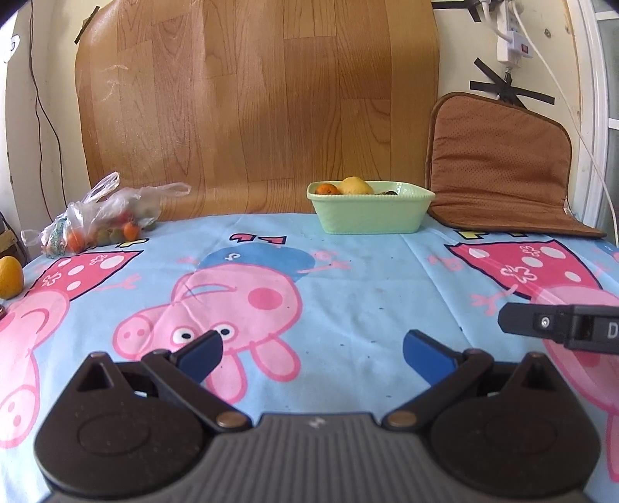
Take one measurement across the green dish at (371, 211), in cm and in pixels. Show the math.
Physical size ≈ 15.2 cm
Edge pixels: (312, 205), (430, 204)
Size in the image = sqrt((430 - 312)^2 + (205 - 204)^2) = 118 px
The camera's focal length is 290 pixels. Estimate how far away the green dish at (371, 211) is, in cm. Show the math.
Depth = focal length * physical size / size in the image = 290 * 15.2 / 118 = 37.4 cm
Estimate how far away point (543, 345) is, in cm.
15.6
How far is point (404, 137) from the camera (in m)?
0.461
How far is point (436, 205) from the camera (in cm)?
47.9
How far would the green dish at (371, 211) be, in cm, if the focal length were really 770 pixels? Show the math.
Depth = focal length * physical size / size in the image = 770 * 15.2 / 118 = 99.2 cm
